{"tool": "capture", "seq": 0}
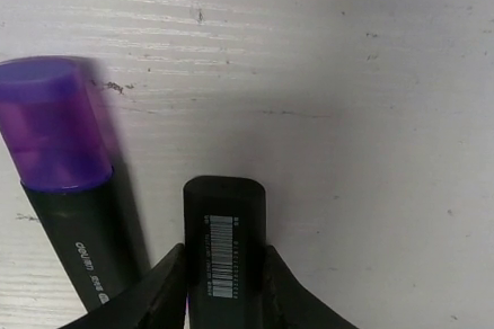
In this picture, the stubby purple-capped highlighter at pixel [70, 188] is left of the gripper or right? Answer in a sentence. Relative to my fingers, the stubby purple-capped highlighter at pixel [70, 188] is on my left.
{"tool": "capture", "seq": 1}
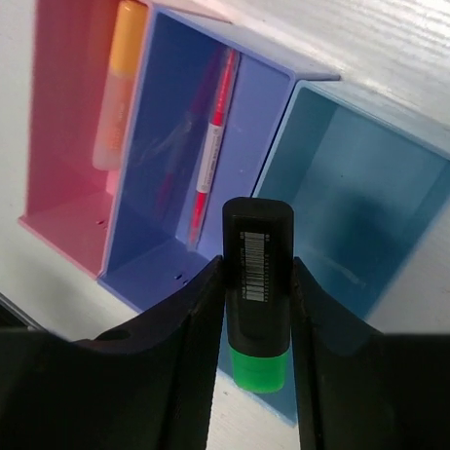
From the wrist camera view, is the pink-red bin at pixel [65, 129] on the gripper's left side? Yep.
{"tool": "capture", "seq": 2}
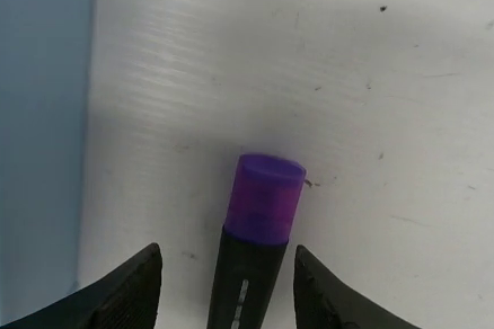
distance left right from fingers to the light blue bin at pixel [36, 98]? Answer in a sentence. The off-center distance of the light blue bin at pixel [36, 98] from the gripper centerline is 5.0 cm left.
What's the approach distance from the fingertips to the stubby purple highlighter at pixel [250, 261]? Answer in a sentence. Counting only the direction the gripper points, the stubby purple highlighter at pixel [250, 261] is ahead of the jaw tips by 1.6 cm.
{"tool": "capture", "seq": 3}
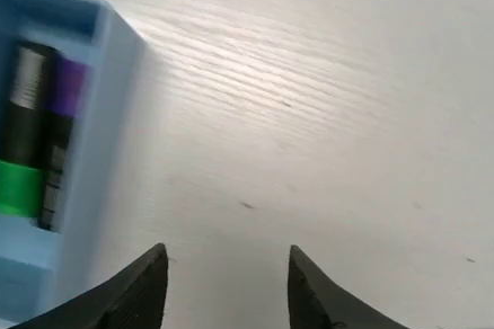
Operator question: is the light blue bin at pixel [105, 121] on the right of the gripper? Nope.
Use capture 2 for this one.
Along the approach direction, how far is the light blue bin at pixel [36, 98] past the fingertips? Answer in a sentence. The approach depth from the fingertips to the light blue bin at pixel [36, 98] is about 1.6 cm.
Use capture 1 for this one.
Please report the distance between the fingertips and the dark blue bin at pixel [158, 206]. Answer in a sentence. The dark blue bin at pixel [158, 206] sits 12.9 cm from the gripper's fingertips.
